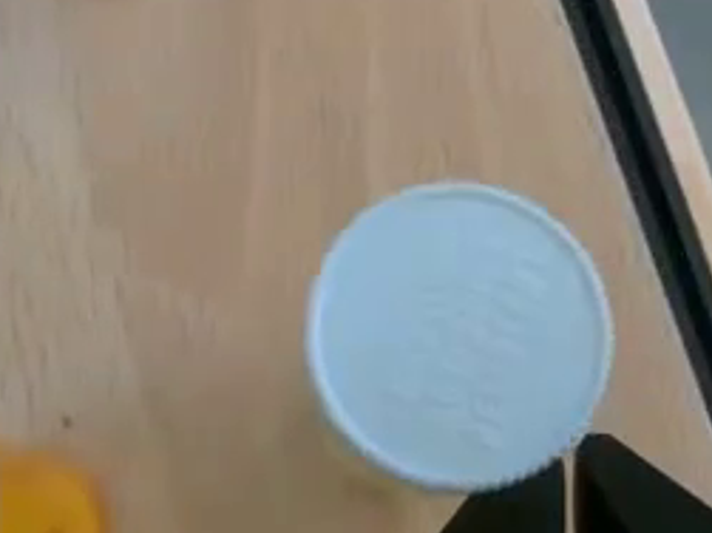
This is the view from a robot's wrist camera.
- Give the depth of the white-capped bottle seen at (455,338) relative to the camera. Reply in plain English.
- Close to 0.077 m.
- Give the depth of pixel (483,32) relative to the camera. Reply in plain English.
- Close to 0.158 m.
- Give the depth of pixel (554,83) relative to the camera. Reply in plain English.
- Close to 0.156 m.
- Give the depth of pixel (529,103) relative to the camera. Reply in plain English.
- Close to 0.155 m.
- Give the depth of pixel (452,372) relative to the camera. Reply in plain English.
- Close to 0.076 m.
